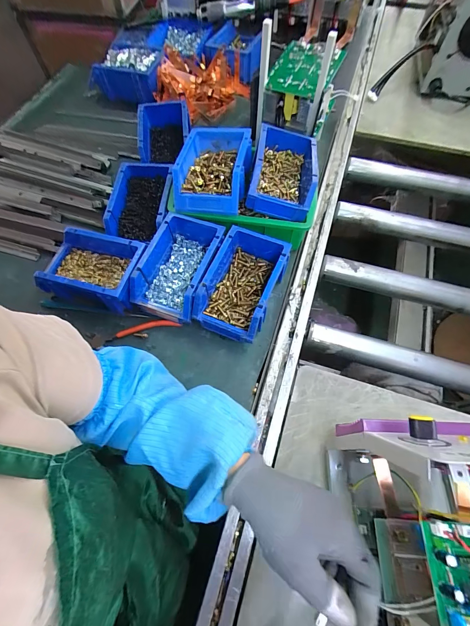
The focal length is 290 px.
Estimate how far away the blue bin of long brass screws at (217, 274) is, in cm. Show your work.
Opposite edges: (260, 234), (219, 335)
True size ≈ 17.2 cm
Apparent size = √((260 − 219)² + (335 − 234)²) = 109 px
Distance from the camera = focal length × true size ÷ apparent size = 290 × 17.2 ÷ 109 = 45.8 cm
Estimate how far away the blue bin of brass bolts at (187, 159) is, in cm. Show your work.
Opposite edges: (211, 127), (211, 214)
True size ≈ 14.3 cm
Apparent size = 214 − 127 = 87 px
Distance from the camera = focal length × true size ÷ apparent size = 290 × 14.3 ÷ 87 = 47.7 cm
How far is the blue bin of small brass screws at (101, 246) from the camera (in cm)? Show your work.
Opposite edges: (34, 274), (129, 299)
True size ≈ 15.8 cm
Apparent size = √((129 − 34)² + (299 − 274)²) = 98 px
Distance from the camera = focal length × true size ÷ apparent size = 290 × 15.8 ÷ 98 = 46.8 cm
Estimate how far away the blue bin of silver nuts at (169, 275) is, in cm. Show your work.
Opposite edges: (192, 218), (154, 314)
True size ≈ 16.8 cm
Apparent size = √((192 − 154)² + (314 − 218)²) = 103 px
Distance from the camera = focal length × true size ÷ apparent size = 290 × 16.8 ÷ 103 = 47.3 cm
